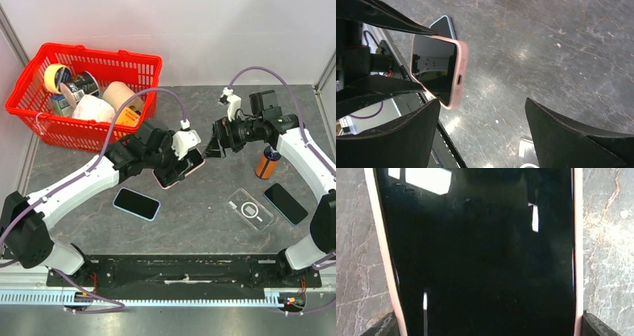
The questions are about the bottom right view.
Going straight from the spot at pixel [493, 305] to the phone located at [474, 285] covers 0.4 in.
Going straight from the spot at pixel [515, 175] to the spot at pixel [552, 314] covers 2.2 in.
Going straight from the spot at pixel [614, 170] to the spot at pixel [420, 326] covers 9.4 in.
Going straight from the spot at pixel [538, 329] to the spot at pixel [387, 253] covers 2.6 in.
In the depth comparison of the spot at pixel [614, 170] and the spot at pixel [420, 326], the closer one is the spot at pixel [420, 326].
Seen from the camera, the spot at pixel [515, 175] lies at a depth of 4.8 in.
